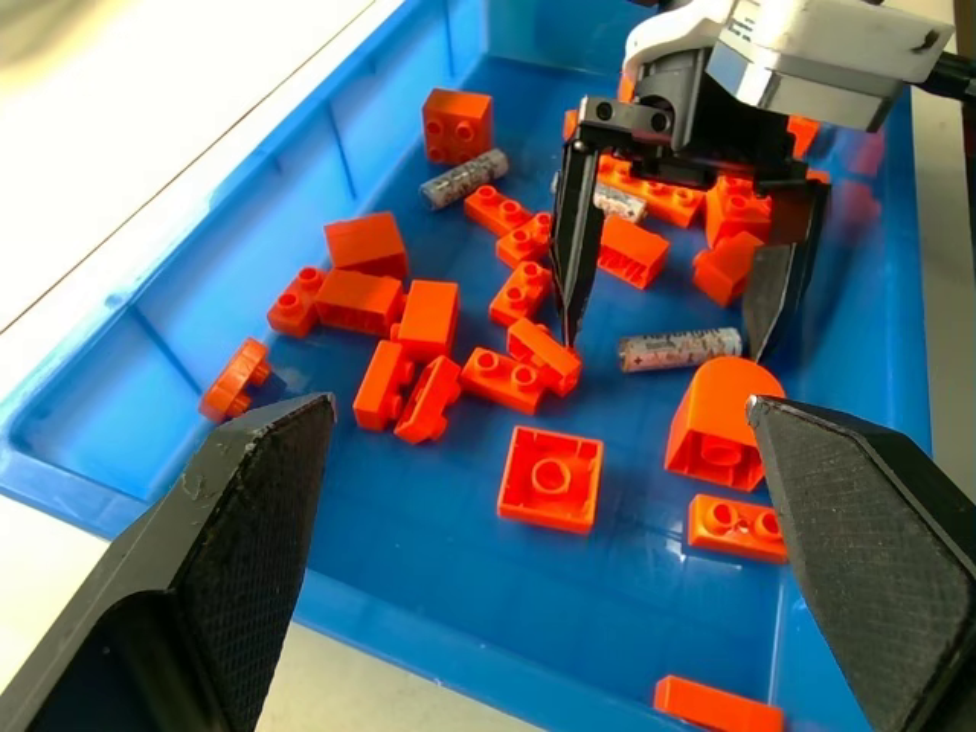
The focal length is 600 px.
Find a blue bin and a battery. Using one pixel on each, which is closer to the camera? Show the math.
Blue bin: pixel (560, 629), depth ≈ 17.9 cm
Battery: pixel (682, 349), depth ≈ 22.4 cm
Depths: 17.9 < 22.4
Closer to the camera: blue bin
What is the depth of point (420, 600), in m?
0.183
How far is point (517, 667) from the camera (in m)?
0.124
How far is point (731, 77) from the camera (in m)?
0.156
